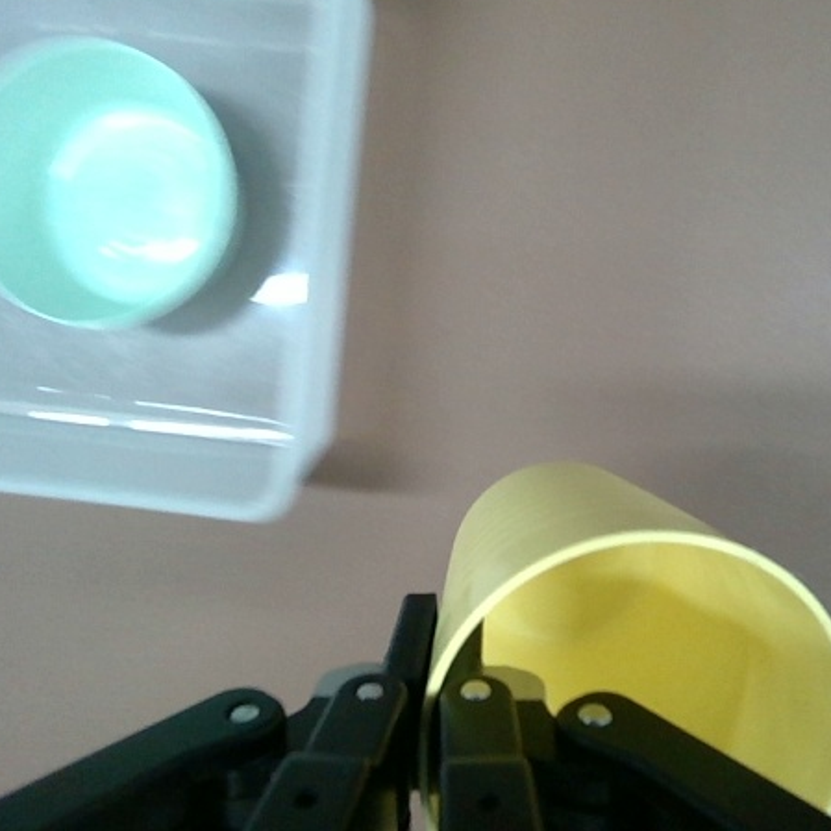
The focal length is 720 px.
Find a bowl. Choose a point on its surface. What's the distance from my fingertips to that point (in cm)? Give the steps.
Where the fingertips would meet: pixel (440, 665), depth: about 16.4 cm
Bowl: pixel (91, 174), depth: about 34.5 cm
Ahead = object depth - fingertip depth = 34.5 - 16.4 = 18.1 cm
Right of the fingertips: about -18.0 cm
Down from the fingertips: about -16.9 cm
Distance = sqrt(ahead^2 + right^2 + down^2) = sqrt(18.1^2 + (-18.0)^2 + (-16.9)^2) = 30.6 cm
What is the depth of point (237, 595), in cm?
36.2
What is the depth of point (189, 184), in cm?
34.4
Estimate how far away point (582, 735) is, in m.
0.105
